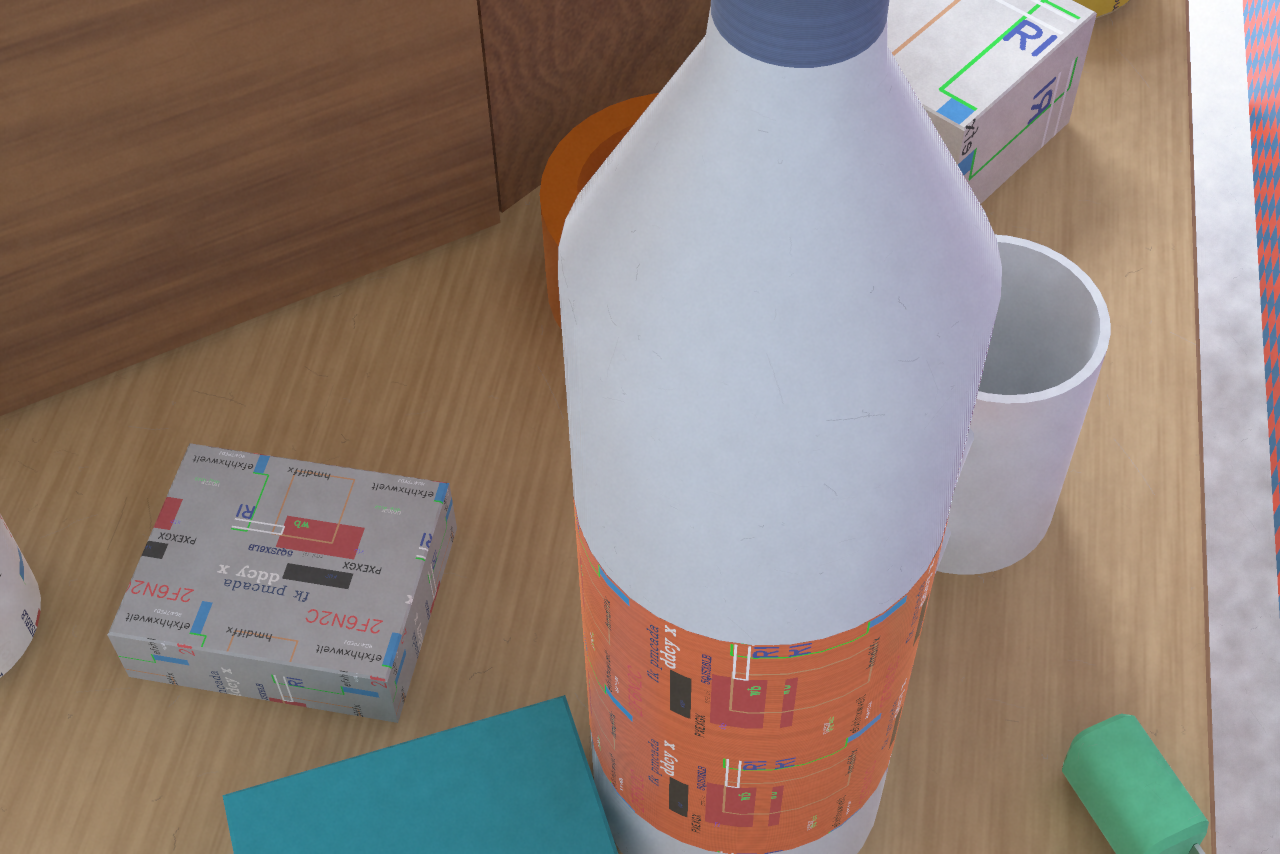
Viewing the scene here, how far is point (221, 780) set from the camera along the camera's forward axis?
53.0 centimetres

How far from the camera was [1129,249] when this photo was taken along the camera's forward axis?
2.157ft

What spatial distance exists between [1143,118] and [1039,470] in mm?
233

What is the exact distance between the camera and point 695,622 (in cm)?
37.8

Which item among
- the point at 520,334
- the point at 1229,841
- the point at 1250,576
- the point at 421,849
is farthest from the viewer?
the point at 1250,576

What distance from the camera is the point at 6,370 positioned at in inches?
23.51

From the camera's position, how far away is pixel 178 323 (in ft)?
2.04

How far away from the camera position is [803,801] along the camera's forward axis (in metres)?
0.45

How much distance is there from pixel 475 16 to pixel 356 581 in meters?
0.19

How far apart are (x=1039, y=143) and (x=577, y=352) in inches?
15.64

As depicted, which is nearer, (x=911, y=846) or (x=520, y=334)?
(x=911, y=846)

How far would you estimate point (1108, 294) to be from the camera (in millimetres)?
644

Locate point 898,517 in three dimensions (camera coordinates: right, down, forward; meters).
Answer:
(0.053, 0.018, 0.353)

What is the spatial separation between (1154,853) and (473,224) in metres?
0.33

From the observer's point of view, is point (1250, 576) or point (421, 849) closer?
point (421, 849)

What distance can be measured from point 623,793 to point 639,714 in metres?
0.06

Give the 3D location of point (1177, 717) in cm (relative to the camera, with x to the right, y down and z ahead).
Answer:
(16.8, 9.1, 54.0)

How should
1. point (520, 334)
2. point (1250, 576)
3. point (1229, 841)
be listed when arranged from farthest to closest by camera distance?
point (1250, 576), point (1229, 841), point (520, 334)

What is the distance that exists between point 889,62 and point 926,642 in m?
0.29

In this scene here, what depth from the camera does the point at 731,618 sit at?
373mm

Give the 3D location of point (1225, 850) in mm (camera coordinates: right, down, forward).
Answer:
(496, 359, 1469)

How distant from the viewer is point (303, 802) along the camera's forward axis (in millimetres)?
487
